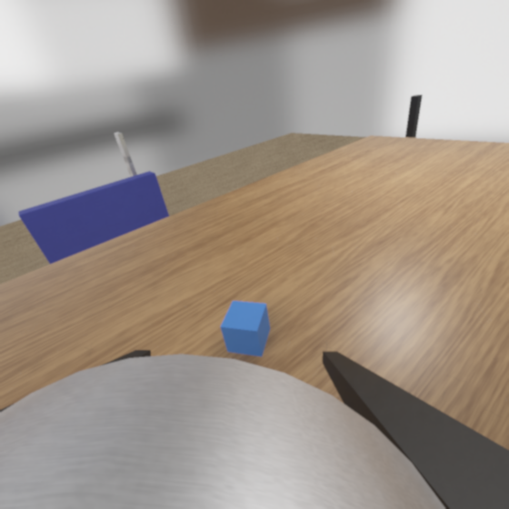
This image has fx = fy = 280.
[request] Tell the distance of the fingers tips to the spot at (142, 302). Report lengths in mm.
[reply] It's 227 mm.
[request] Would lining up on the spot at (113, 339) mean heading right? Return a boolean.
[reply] False
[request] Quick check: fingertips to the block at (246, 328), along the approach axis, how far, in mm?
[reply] The block at (246, 328) is 86 mm ahead.
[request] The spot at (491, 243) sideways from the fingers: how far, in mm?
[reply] 293 mm to the right.
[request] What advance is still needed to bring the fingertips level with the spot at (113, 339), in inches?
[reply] 6 in ahead.
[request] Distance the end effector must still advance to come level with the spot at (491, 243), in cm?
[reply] Something like 19 cm.
